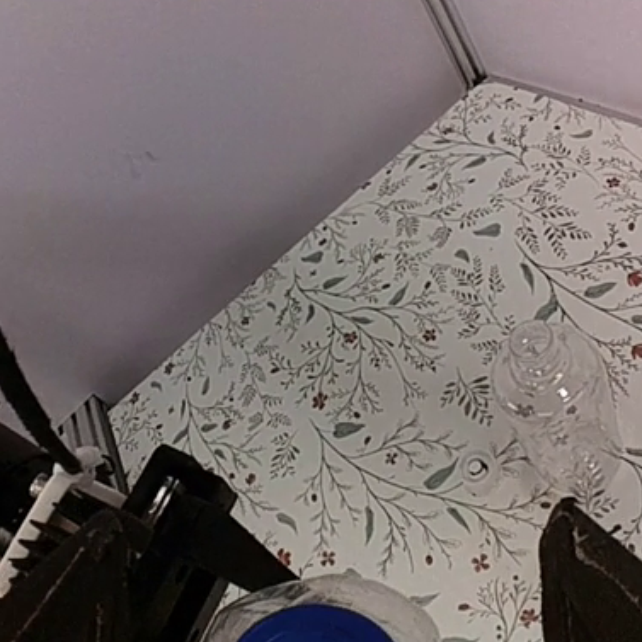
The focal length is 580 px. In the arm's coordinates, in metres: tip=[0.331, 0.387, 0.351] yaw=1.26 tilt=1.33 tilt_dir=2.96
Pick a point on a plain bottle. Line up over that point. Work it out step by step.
Plain bottle: at (554, 387)
Going straight down, the gripper lands: below the image
Gap right in the image ≈ 0.032 m
Gap up in the image ≈ 0.136 m
Image right, in the arm's axes = (cos(yaw), sin(yaw)) = (cos(1.26), sin(1.26)) = (0.306, 0.952)
Image up, in the arm's axes = (-sin(yaw), cos(yaw)) = (-0.952, 0.306)
Move = gap right × image right + gap up × image up = 0.032 × (0.306, 0.952) + 0.136 × (-0.952, 0.306) = (-0.120, 0.072) m
Target = tip + move = (0.331, 0.387) + (-0.120, 0.072) = (0.211, 0.459) m
Distance to move = √((-0.120)² + 0.072²) = 0.140 m
Already lined up (within 0.02 m)? 0.140 ≥ 0.02, so no
